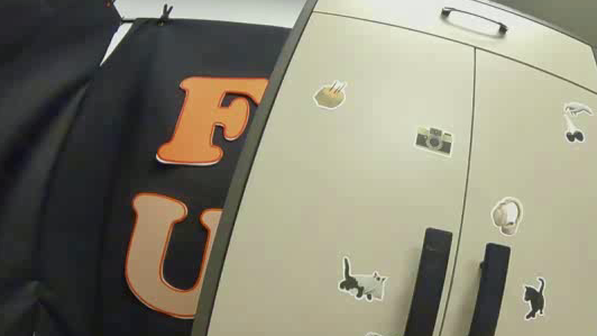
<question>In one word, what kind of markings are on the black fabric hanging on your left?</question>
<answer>Letters</answer>
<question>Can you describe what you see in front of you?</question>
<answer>I see a cream cabinet with two doors and dark handles, decorated with stickers such as a camera, headphones and cats. To its left, black fabric hangs with large letters on it, including an orange F. The whole view is tilted.</answer>
<question>How far do you reckon the cream double-door shoe cabinet at pixel 337,205 is from the dark handle at pixel 501,29?</question>
<answer>Measured in 3D, the distance from the cream double-door shoe cabinet at pixel 337,205 to the dark handle at pixel 501,29 is 455 mm.</answer>
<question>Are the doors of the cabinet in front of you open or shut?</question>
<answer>Both shut</answer>
